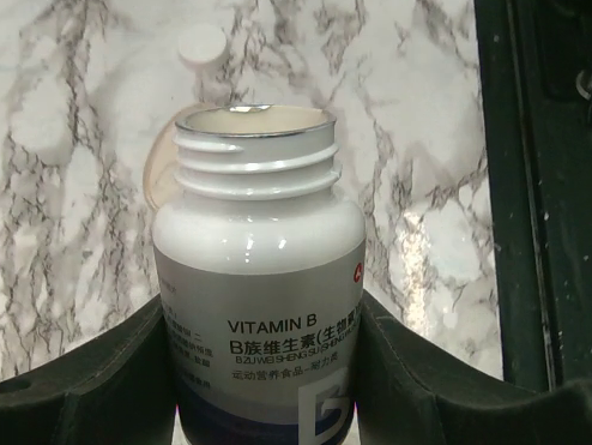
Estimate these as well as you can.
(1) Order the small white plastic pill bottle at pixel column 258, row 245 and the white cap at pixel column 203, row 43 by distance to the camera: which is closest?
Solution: The small white plastic pill bottle.
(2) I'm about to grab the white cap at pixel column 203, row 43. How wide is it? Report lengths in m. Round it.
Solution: 0.04 m.
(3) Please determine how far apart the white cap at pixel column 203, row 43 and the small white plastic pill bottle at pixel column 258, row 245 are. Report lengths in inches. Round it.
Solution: 13 in.
